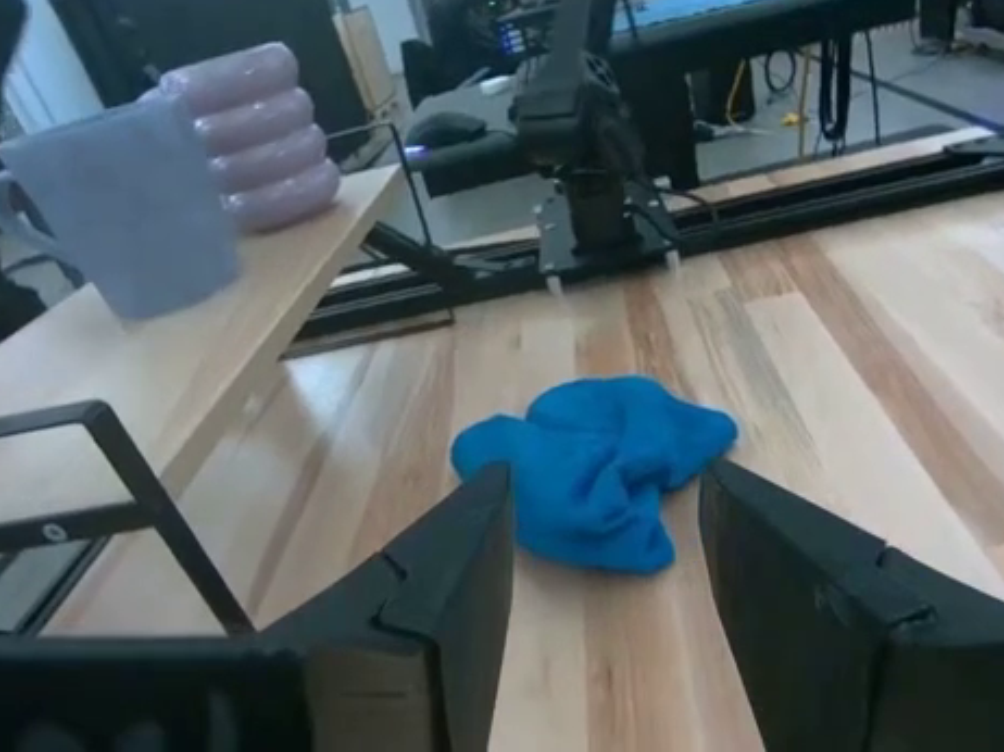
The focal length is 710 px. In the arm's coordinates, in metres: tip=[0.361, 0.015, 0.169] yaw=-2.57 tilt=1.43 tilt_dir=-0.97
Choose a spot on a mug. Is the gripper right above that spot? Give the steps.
Mug: at (109, 172)
Going straight down, the gripper lands: below the picture
Offset right in the picture: about -0.212 m
Offset up in the picture: about 0.247 m
Picture right, in the arm's axes = (cos(yaw), sin(yaw)) = (cos(-2.57), sin(-2.57)) = (-0.841, -0.541)
Picture up, in the arm's axes = (-sin(yaw), cos(yaw)) = (0.541, -0.841)
Move = offset right * picture right + offset up * picture up = -0.212 * (-0.841, -0.541) + 0.247 * (0.541, -0.841) = (0.312, -0.093) m
Goal = tip + move = (0.361, 0.015) + (0.312, -0.093) = (0.673, -0.078) m
Length of the move = sqrt(0.312^2 + (-0.093)^2) = 0.326 m
Lined up (within 0.02 m)? 0.326 >= 0.02, so no
